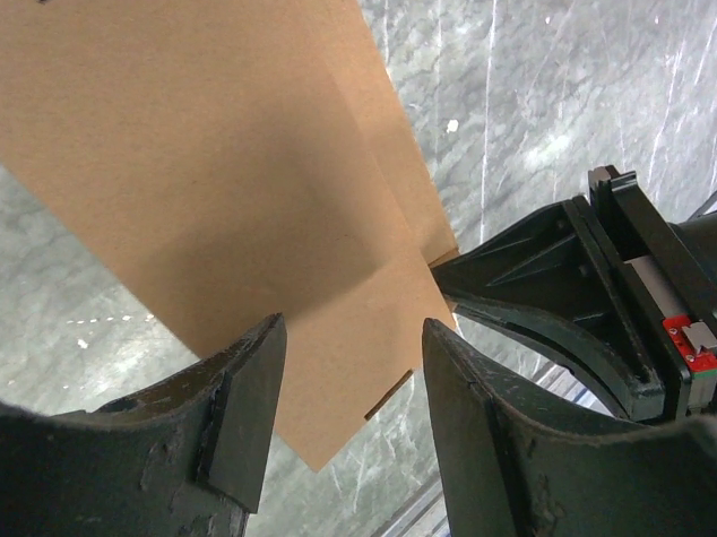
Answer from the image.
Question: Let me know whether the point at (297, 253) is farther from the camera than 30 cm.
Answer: no

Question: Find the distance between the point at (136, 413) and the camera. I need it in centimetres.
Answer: 7.0

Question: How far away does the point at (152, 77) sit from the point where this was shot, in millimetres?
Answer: 103

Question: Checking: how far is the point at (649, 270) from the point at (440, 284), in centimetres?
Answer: 9.5

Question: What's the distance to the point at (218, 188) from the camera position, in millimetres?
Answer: 120

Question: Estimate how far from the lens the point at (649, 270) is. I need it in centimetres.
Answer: 16.0

